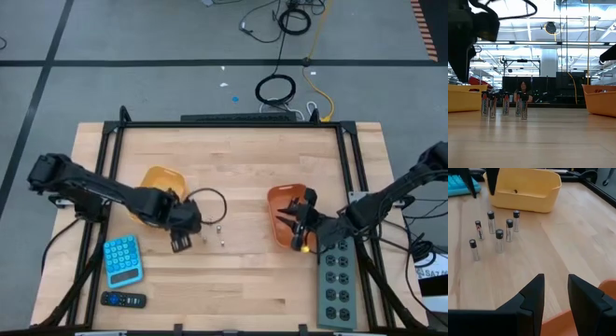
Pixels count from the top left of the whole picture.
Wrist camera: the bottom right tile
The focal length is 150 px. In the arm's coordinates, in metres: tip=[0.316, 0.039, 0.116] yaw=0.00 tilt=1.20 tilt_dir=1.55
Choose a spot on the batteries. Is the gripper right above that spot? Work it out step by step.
Batteries: at (500, 241)
Spot straight below the gripper: (549, 323)
Offset right in the image: about -0.085 m
Offset up in the image: about 0.149 m
Image right, in the arm's axes = (cos(yaw), sin(yaw)) = (cos(0.00), sin(0.00)) = (1.000, 0.000)
Image up, in the arm's axes = (-sin(yaw), cos(yaw)) = (0.000, 1.000)
Move = offset right * image right + offset up * image up = -0.085 * (1.000, 0.000) + 0.149 * (0.000, 1.000) = (-0.085, 0.149) m
Goal = tip + move = (0.316, 0.039) + (-0.085, 0.149) = (0.231, 0.188) m
Distance to move = sqrt((-0.085)^2 + 0.149^2) = 0.172 m
Lined up (within 0.02 m)? 0.172 >= 0.02, so no
